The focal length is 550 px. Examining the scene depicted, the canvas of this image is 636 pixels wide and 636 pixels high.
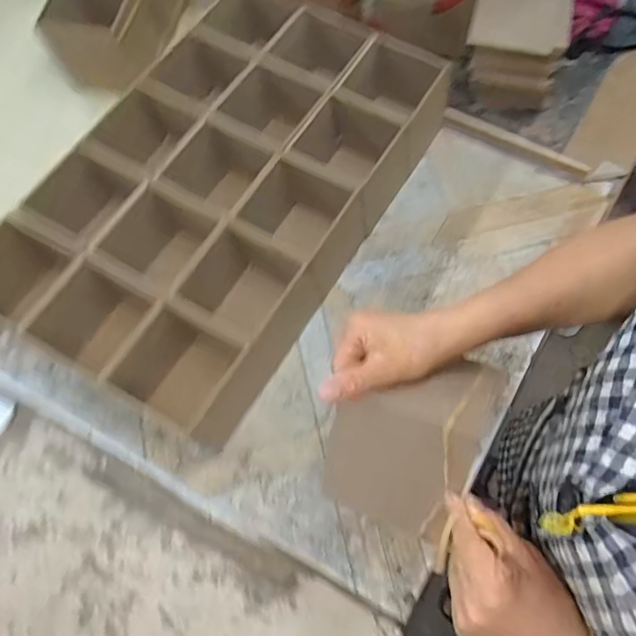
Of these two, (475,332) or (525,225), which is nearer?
(475,332)

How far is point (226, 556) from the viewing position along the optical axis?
0.615m

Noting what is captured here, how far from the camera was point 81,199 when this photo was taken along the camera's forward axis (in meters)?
0.702

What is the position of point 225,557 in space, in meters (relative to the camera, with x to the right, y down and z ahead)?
(-0.098, 0.266, 0.616)

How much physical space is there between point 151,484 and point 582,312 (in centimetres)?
50.9

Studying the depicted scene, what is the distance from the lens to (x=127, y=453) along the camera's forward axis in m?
0.674

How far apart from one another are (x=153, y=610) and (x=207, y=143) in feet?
1.752

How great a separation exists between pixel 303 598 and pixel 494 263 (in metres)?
0.459

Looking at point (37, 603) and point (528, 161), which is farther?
point (528, 161)

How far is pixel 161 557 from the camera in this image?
62.9 centimetres

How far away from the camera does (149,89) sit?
0.725 m

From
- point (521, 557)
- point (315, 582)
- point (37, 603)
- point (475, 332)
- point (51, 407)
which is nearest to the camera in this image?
point (521, 557)

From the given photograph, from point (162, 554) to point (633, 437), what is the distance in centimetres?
54.2

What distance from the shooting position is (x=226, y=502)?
63.0 cm

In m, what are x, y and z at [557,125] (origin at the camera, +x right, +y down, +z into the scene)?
(0.349, -0.277, 0.759)

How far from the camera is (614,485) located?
0.239 metres

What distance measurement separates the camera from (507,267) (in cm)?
68.2

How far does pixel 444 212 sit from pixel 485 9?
262 mm

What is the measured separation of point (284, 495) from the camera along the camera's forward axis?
614mm

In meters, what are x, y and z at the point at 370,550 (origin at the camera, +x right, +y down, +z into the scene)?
(0.060, 0.253, 0.582)

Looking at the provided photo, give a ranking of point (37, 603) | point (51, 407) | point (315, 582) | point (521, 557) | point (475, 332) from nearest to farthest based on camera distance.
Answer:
point (521, 557)
point (475, 332)
point (315, 582)
point (37, 603)
point (51, 407)

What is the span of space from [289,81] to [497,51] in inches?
10.55
